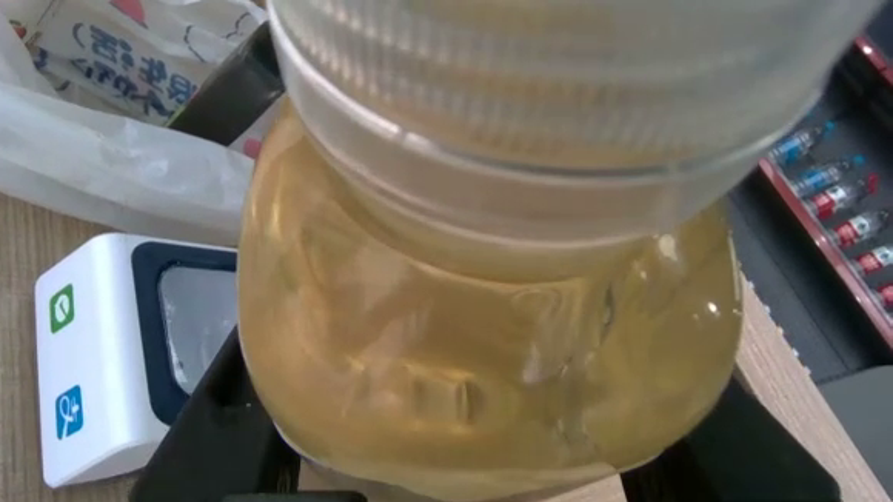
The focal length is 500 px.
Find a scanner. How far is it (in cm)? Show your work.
Position in the image: (123, 370)
Edge pixels: (134, 236), (134, 470)
Size in pixels = 470 − 236 = 234 px
Physical size ≈ 9.9 cm
Depth = focal length × physical size ÷ size in pixels = 500 × 9.9 ÷ 234 = 21.2 cm
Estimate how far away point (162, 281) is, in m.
0.224
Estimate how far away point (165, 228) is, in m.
0.266
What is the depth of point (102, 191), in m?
0.240
